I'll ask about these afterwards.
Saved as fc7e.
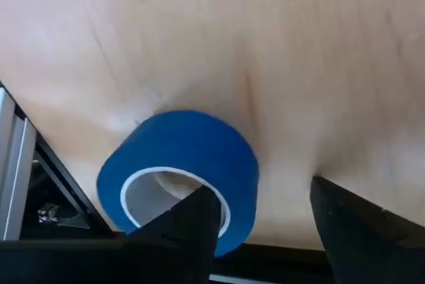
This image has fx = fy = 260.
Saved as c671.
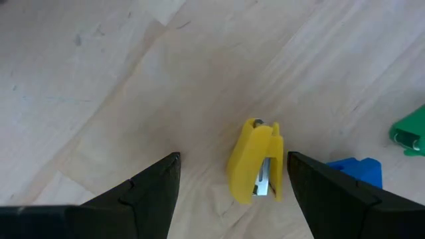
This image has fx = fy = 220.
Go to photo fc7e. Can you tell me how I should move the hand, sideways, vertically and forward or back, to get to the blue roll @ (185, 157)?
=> Left by 2.9 cm, then up by 2.1 cm, then back by 1.8 cm.
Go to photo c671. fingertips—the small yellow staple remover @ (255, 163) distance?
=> Approx. 1.6 cm.
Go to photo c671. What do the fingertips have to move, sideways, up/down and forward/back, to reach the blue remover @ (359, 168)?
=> Right by 6.2 cm, then down by 0.2 cm, then back by 0.6 cm.
